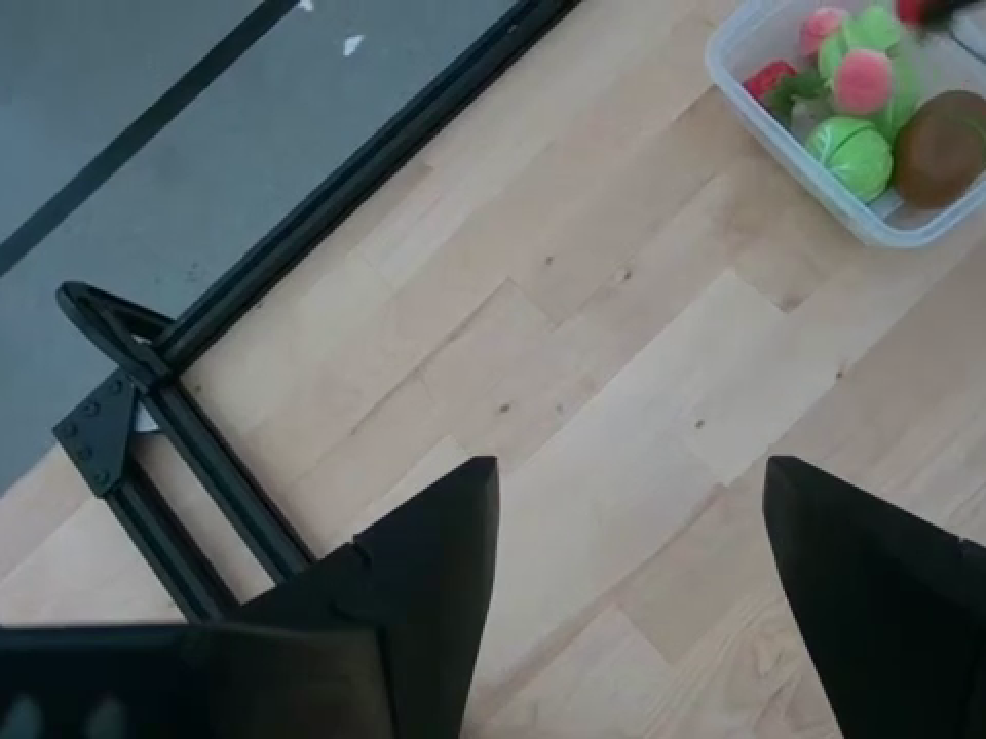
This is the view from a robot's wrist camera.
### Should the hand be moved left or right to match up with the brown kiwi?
right

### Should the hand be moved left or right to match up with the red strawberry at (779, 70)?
right

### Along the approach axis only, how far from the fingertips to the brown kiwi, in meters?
roughly 0.278 m

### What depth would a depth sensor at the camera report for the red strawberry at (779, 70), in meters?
roughly 0.398 m

